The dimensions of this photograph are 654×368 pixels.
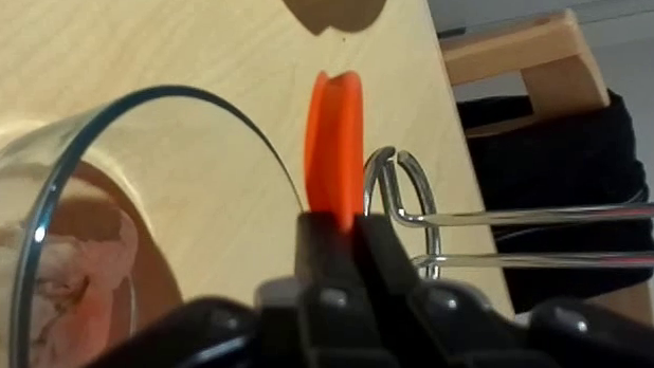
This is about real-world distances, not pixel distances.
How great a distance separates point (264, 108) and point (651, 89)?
1.80 m

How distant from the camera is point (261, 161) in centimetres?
29.2

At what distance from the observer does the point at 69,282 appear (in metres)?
0.23

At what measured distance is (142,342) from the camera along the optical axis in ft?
0.36

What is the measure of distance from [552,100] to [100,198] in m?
0.55

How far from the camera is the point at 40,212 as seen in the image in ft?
0.61

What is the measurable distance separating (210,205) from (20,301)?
0.17 m

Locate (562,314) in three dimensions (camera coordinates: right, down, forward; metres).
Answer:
(0.036, 0.020, 0.128)

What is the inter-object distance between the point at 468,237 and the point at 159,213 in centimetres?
40.9

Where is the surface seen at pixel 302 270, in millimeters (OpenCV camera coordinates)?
(-5, 16, 146)

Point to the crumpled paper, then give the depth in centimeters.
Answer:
(61, 290), 22.5 centimeters

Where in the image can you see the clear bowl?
[31, 253]

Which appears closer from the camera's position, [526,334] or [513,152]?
[526,334]

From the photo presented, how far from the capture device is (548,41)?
70.7cm

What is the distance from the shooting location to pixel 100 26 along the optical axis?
0.31 meters

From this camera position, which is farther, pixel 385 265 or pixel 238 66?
pixel 238 66

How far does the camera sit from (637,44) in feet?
7.13

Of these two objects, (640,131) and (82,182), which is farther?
(640,131)

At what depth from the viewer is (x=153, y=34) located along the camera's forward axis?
344 millimetres
